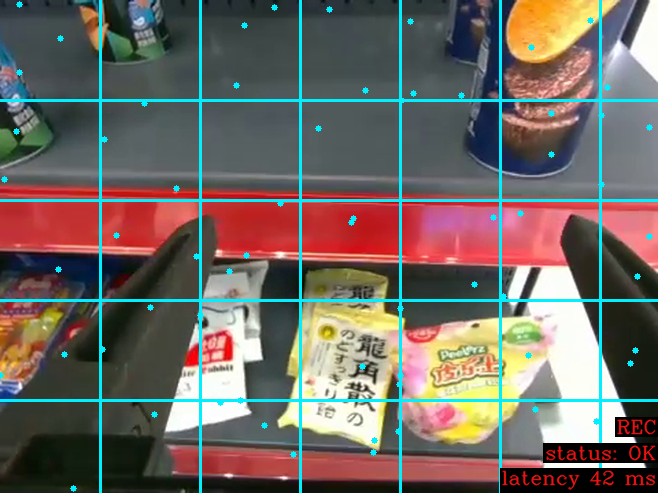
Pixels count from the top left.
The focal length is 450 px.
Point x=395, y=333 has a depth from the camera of 0.462 m.
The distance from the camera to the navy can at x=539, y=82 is 0.218 m.
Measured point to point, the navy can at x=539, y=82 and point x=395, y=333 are 0.300 m apart.
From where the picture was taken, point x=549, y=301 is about 1.311 m away.
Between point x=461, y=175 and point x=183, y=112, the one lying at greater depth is point x=183, y=112.
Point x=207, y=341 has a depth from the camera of 0.633 m.
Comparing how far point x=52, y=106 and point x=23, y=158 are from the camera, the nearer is point x=23, y=158.
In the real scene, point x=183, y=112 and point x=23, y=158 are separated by 0.101 m, point to point.
